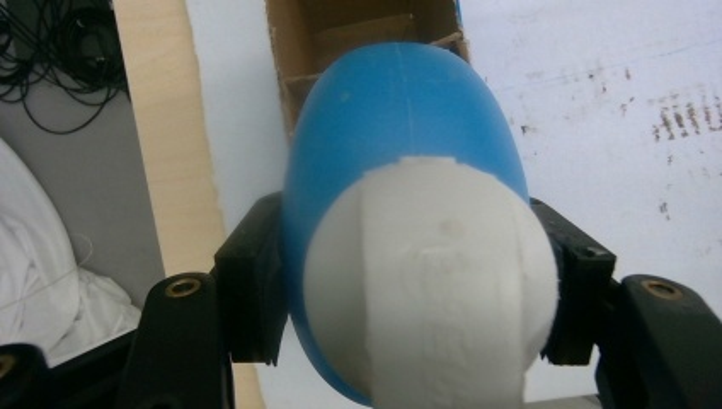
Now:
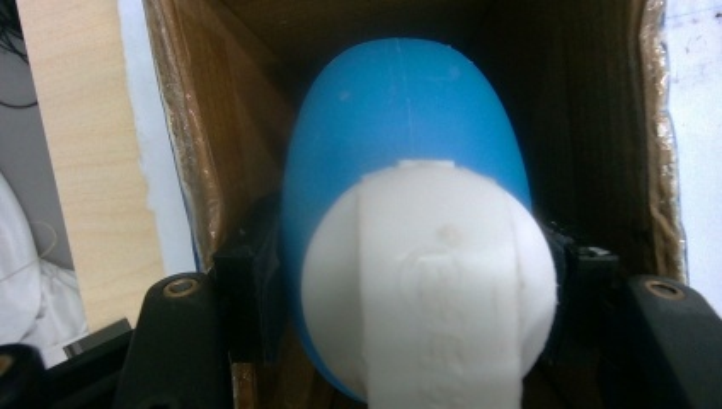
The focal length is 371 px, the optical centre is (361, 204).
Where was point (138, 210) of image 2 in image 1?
[209, 210]
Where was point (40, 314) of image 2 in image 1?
[78, 316]
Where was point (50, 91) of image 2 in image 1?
[147, 129]
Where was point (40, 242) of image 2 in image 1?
[78, 252]
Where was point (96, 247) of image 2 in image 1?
[177, 237]
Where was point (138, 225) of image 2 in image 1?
[208, 221]
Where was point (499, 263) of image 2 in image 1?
moved
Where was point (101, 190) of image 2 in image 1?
[182, 196]
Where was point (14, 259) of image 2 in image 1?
[56, 267]
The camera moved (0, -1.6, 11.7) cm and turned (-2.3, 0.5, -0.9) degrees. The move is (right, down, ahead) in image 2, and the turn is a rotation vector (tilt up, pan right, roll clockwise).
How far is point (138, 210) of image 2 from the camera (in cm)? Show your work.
In image 1: (209, 210)
Lens distortion: small
With the camera's turn undone = (209, 210) rotated by (2.3, -0.5, 0.9) degrees = (205, 193)
Disparity in x = 205 - 138 = 67 px
Pixels from centre = 205 - 361 = -156 px
Depth = (focal length · move right - pixels from centre · move ahead) / disparity = (371 · 0 - (-156) · 11.7) / 67 = (0 - (-1825.2)) / 67 = 1825.2 / 67 = 27.2 cm
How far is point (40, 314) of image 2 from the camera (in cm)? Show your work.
In image 1: (78, 316)
Lens distortion: small
With the camera's turn undone = (78, 316) rotated by (2.3, -0.5, 0.9) degrees = (74, 296)
Disparity in x = 74 - 40 = 34 px
Pixels from centre = 74 - 361 = -287 px
Depth = (focal length · move right - pixels from centre · move ahead) / disparity = (371 · 0 - (-287) · 11.7) / 34 = (0 - (-3357.9)) / 34 = 3357.9 / 34 = 98.8 cm
